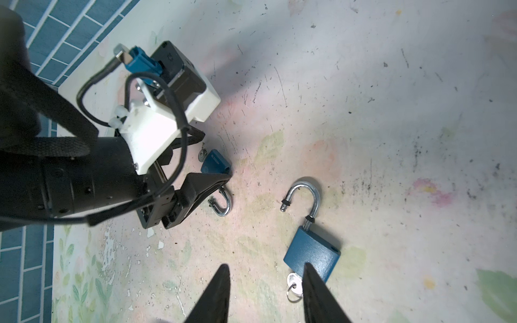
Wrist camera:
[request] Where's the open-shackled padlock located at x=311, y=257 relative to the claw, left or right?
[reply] Right
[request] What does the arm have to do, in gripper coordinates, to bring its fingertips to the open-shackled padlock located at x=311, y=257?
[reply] Right: 0.049 m / down: 0.064 m / forward: 0.061 m
